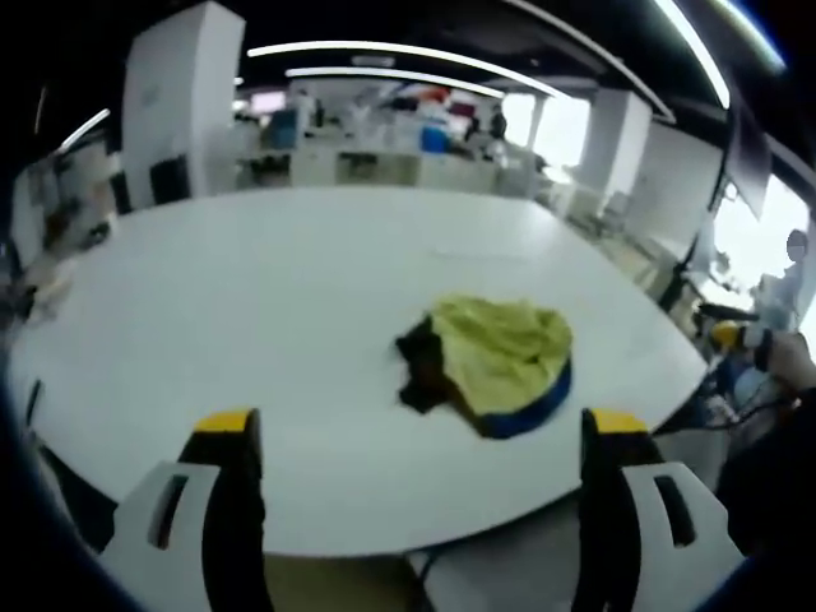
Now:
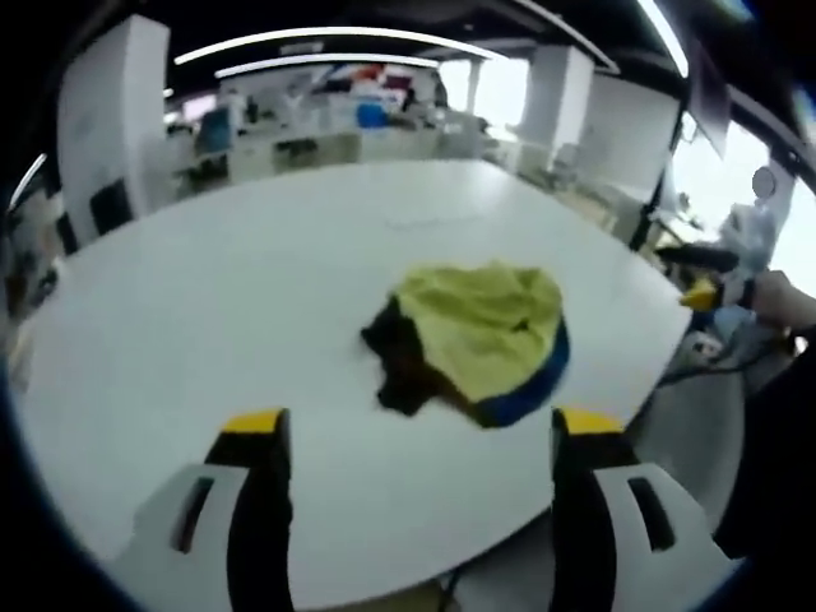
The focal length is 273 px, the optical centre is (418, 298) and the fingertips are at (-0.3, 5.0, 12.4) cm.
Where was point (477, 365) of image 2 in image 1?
[487, 385]
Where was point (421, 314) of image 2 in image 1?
[448, 334]
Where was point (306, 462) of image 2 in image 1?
[323, 443]
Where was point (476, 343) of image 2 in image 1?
[490, 367]
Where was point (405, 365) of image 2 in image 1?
[427, 372]
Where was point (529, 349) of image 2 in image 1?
[535, 380]
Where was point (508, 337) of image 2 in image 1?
[519, 366]
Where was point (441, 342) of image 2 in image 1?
[461, 360]
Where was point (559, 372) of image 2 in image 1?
[557, 404]
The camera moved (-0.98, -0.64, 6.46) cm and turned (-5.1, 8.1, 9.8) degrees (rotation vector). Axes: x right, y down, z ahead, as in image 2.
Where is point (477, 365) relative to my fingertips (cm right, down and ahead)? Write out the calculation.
Match in image 1: (487, 385)
Lens distortion: too large to triangulate
Depth by eye ~ 32.9 cm
Right of the camera ~ 7.4 cm
Down from the camera ~ 8.3 cm
From the fingertips = (right, down, depth) - fingertips = (7.4, 8.3, 32.9) - (-0.3, 5.0, 12.4) = (7.7, 3.3, 20.5) cm
Would the fingertips close on that exact spot? no
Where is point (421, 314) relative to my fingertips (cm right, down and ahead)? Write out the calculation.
Match in image 1: (448, 334)
Lens distortion: small
With the camera's turn undone = (448, 334) rotated by (5.1, -8.1, -9.8) degrees = (413, 307)
Disparity in x = 413 - 421 = -8 px, too small to triangulate
Depth by eye ~ 36.7 cm
Right of the camera = (x - centre x) * depth / focal length = (421 - 418) * 36.7 / 273 = 0.4 cm
Down from the camera = (y - centre y) * depth / focal length = (314 - 298) * 36.7 / 273 = 2.2 cm
From the fingertips = (right, down, depth) - fingertips = (0.4, 2.2, 36.7) - (-0.3, 5.0, 12.4) = (0.7, -2.8, 24.3) cm
Would the fingertips close on that exact spot? no
